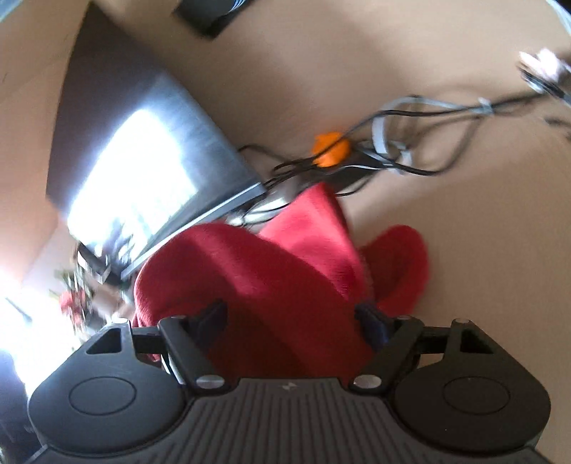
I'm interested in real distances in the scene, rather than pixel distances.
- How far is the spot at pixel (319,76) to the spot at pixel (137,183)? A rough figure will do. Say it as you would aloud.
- Fourteen inches
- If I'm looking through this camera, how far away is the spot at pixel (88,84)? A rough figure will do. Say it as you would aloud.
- Eleven inches
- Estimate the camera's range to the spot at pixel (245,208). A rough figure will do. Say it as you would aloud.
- Twenty inches
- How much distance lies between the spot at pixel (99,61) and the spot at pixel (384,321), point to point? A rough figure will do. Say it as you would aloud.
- Eighteen inches
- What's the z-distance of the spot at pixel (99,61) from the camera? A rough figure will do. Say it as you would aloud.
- Ten inches
